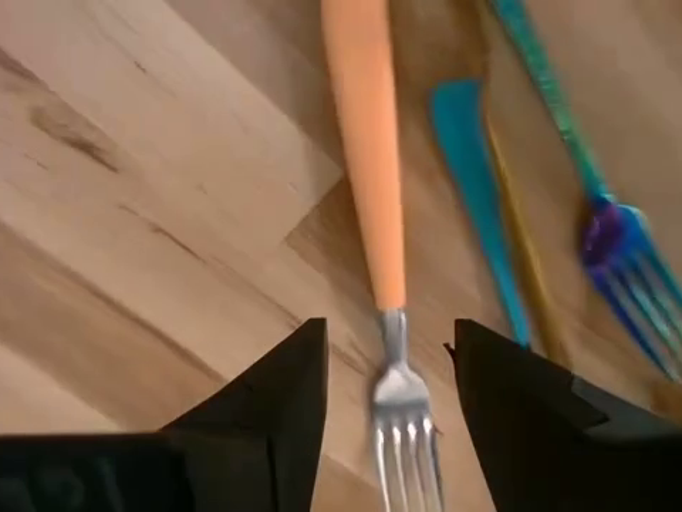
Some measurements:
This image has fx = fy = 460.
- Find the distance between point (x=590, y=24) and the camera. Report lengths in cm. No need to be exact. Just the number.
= 14
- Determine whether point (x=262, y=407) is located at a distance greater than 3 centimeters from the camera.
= yep
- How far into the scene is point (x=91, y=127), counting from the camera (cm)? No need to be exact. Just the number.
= 15
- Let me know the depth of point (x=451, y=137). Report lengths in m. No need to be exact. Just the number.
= 0.15
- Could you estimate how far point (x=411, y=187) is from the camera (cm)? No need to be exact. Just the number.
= 15
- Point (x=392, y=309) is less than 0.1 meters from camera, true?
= nope
